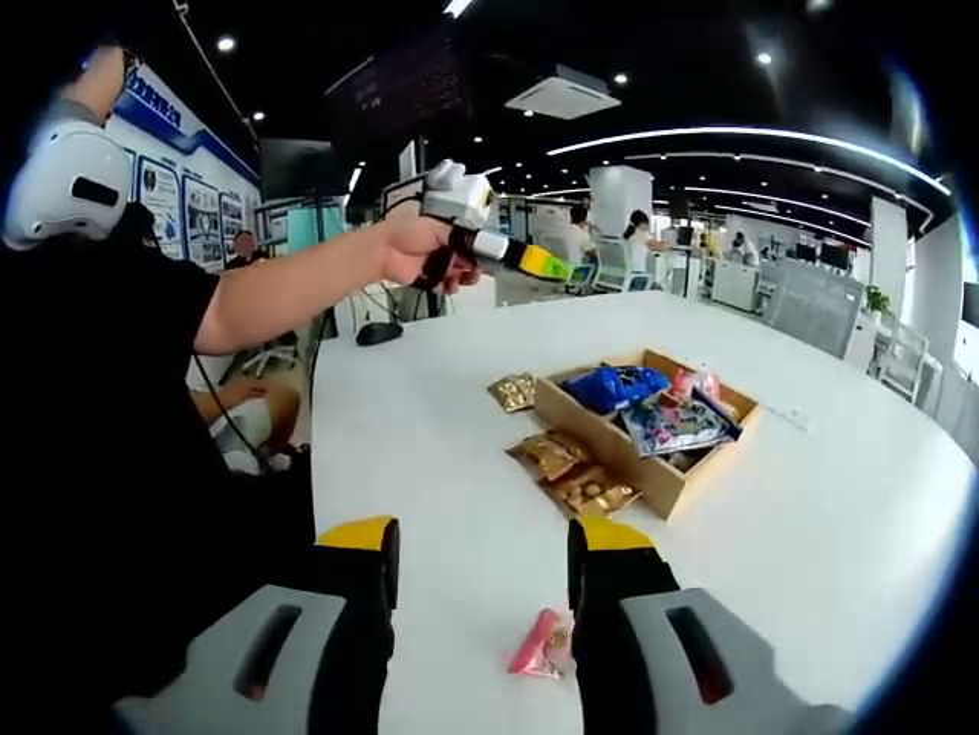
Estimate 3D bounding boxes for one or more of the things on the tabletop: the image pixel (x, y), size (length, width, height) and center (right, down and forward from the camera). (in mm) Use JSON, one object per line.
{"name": "gold snack packet", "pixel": [543, 457], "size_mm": [58, 36, 17], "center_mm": [50, 84, 287]}

